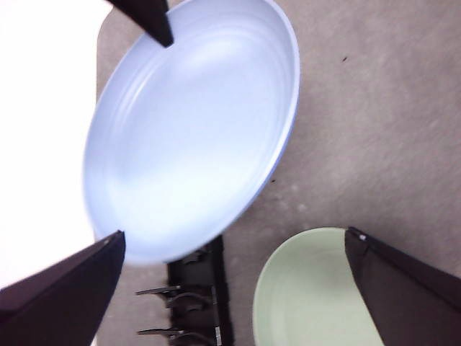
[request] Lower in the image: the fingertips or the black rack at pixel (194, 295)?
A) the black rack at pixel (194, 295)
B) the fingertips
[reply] A)
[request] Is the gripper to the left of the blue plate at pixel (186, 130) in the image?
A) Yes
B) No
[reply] B)
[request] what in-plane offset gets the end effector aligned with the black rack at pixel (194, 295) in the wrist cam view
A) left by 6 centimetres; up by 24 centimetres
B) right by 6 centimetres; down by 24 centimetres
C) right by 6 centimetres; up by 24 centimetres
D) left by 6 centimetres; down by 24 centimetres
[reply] D)
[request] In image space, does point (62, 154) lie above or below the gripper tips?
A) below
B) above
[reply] B)
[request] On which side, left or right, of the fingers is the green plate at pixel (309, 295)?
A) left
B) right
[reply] B)
